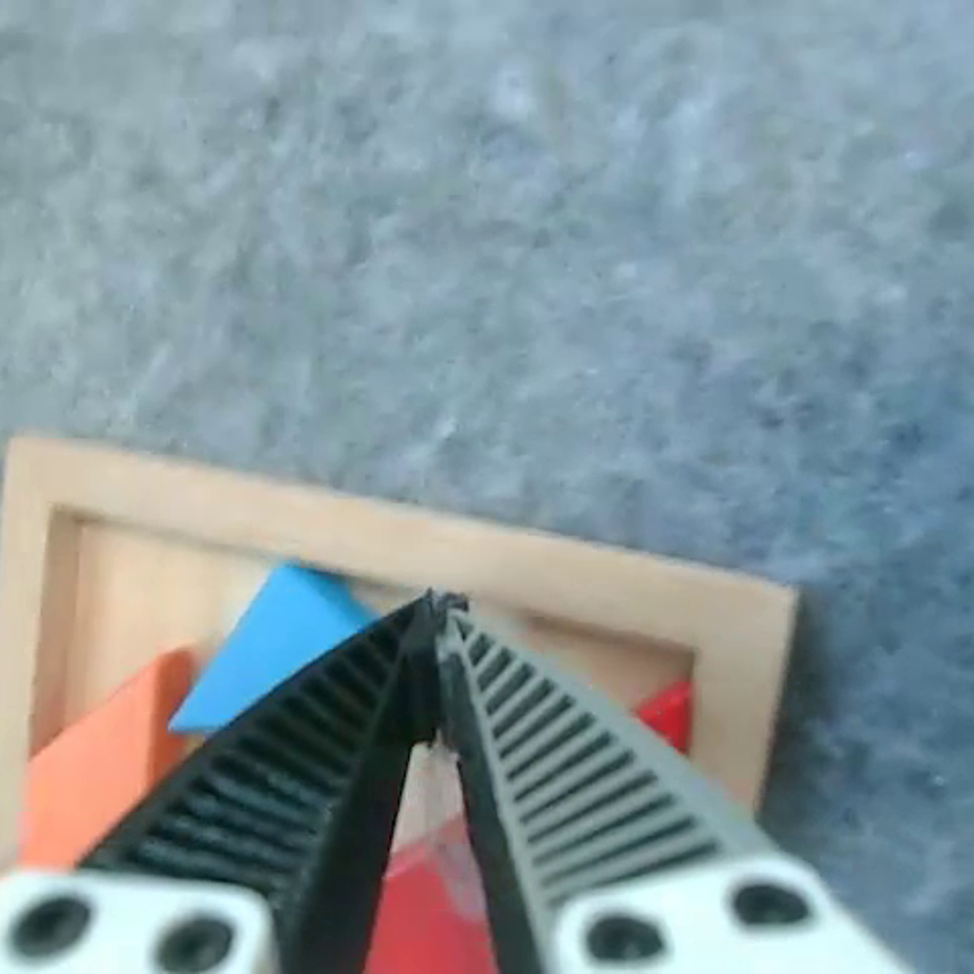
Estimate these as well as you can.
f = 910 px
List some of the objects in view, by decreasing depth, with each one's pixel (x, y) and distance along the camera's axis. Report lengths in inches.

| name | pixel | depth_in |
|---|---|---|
| orange block | [90, 776] | 5.8 |
| blue triangular block | [297, 613] | 5.3 |
| red block | [419, 928] | 5.2 |

